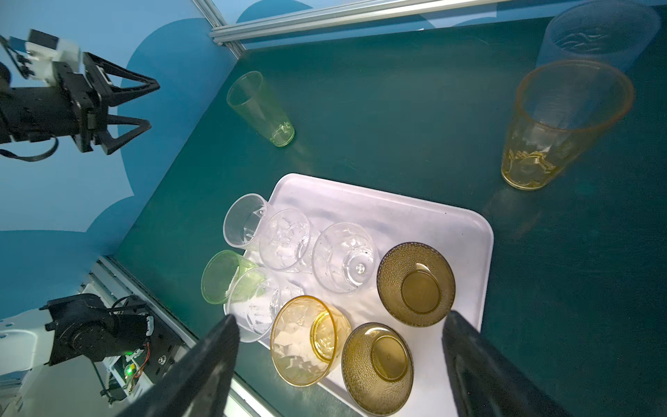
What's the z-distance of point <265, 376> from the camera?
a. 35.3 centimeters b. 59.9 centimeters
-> a.
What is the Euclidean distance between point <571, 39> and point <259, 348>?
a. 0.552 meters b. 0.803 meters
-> a.
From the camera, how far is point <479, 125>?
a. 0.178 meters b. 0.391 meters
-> b.
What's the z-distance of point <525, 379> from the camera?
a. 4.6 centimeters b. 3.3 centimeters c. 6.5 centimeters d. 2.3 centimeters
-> c.
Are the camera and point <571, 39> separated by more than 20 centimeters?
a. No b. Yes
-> b.
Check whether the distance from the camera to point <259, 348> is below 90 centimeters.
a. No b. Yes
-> b.
